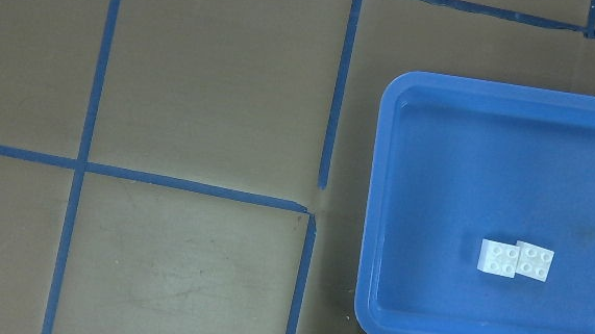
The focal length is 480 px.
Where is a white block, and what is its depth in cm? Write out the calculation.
Location: (498, 257)
Edge pixels: (480, 255), (517, 262)
Size in pixels = sqrt((517 - 480)^2 + (262 - 255)^2) = 38 px
True size: about 3.6 cm
Distance = focal length * true size / size in pixels = 480 * 3.6 / 38 = 45.5 cm
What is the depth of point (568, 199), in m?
0.503
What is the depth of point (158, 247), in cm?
48.7
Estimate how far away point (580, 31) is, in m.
0.506
